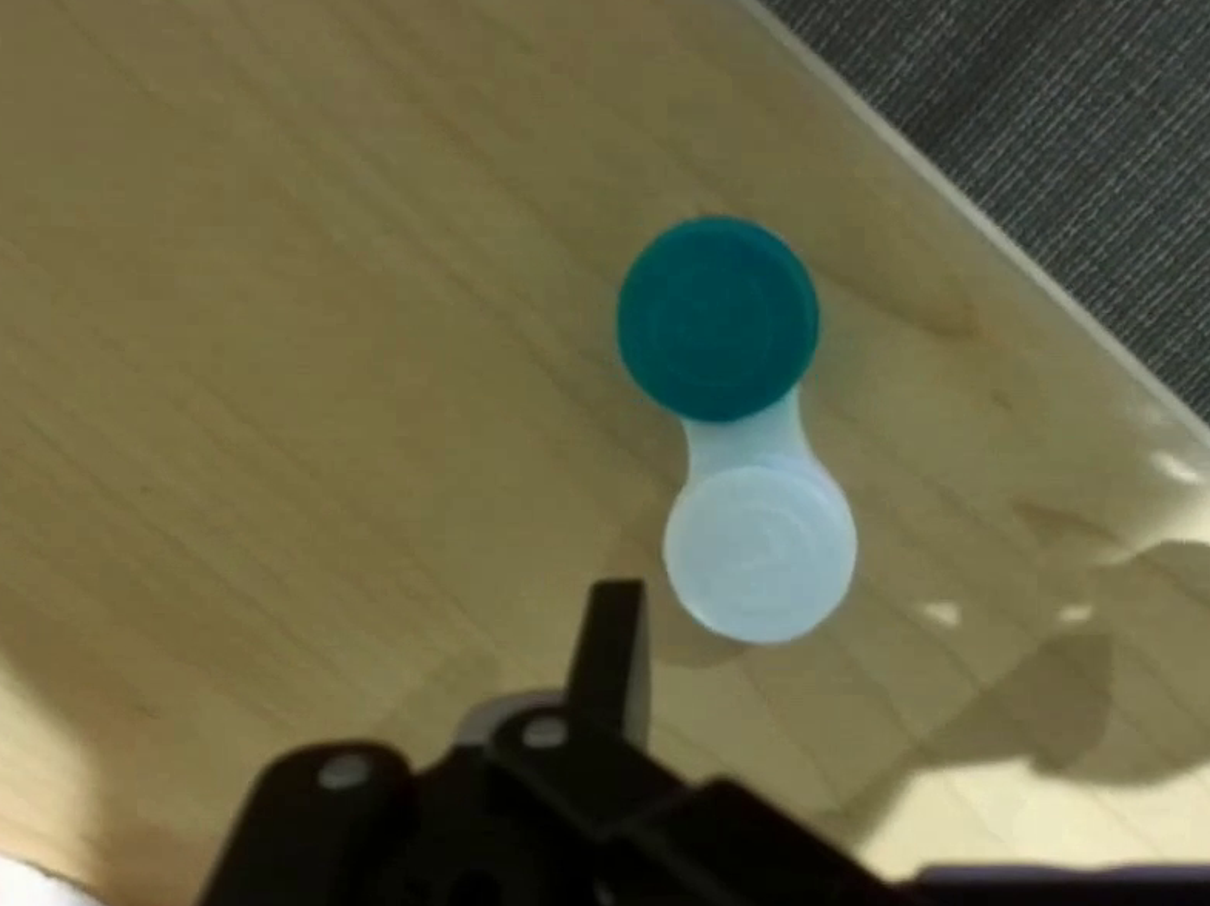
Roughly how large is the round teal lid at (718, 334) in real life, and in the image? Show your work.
Physical size ≈ 2.9 cm
Edges: (718, 218), (718, 421)
Size in pixels = 421 − 218 = 203 px
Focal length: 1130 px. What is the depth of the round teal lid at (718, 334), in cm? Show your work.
Depth = focal length × physical size ÷ size in pixels = 1130 × 2.9 ÷ 203 = 16.1 cm
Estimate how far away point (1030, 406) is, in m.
0.177
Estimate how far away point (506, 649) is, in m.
0.199
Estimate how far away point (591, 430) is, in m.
0.186
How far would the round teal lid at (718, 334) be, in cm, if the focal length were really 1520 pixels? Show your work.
Depth = focal length × physical size ÷ size in pixels = 1520 × 2.9 ÷ 203 = 21.7 cm
